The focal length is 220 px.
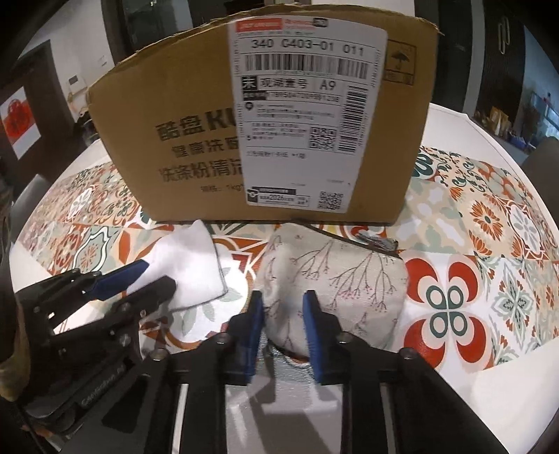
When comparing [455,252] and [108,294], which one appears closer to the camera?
[108,294]

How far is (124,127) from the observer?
103 millimetres

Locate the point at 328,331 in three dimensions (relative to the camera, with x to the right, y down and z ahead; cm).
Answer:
(2.0, 3.9, 8.5)

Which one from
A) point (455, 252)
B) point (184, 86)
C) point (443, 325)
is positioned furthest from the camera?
point (455, 252)

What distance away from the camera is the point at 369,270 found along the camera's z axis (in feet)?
0.42

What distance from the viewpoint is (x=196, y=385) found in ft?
0.17

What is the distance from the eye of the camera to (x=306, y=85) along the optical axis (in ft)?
0.28

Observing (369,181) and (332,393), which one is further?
(369,181)

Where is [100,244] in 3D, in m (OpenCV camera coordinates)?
(-0.220, 0.005, 0.192)

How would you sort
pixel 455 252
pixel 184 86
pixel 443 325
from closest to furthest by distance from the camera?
pixel 184 86 → pixel 443 325 → pixel 455 252

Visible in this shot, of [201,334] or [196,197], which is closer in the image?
[201,334]

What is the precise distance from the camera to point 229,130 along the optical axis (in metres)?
0.11

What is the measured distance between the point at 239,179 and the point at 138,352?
0.12 metres

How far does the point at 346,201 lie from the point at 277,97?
8.3 cm

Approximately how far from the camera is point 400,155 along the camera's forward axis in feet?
0.35

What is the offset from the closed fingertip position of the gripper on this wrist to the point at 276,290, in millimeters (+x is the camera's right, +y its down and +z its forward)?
(-5, -8, -7)

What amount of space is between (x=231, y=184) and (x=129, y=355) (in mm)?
123

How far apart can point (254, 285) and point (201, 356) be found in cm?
7.8

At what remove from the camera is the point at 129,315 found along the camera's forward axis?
94mm

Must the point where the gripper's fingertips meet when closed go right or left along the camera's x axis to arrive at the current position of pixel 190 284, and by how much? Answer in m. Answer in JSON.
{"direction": "left", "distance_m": 0.069}

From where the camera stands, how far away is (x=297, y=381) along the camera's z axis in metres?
0.10

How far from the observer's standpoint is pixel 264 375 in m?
0.11

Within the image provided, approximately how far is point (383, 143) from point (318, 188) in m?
0.05

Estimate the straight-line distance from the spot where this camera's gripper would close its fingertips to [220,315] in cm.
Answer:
4.4

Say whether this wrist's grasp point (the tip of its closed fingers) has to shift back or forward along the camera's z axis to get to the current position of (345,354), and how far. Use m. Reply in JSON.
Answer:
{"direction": "back", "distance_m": 0.059}

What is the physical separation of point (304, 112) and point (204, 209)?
11.0 cm

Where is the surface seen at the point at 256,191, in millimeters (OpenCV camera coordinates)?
(-18, -34, 146)
